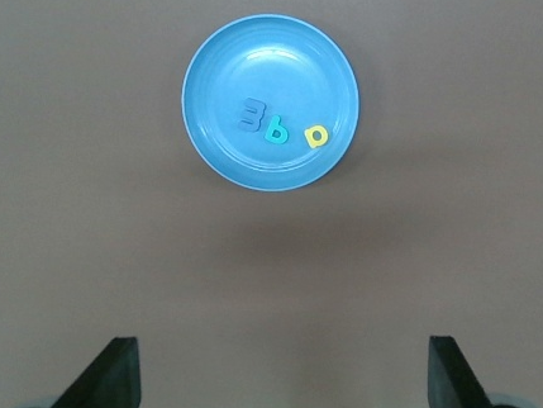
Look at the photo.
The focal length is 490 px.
Question: Report fingertip-to-blue plate at (x=212, y=67) range. Use a full sentence.
Answer: The Euclidean distance from the gripper fingertips to the blue plate at (x=212, y=67) is 43.6 centimetres.

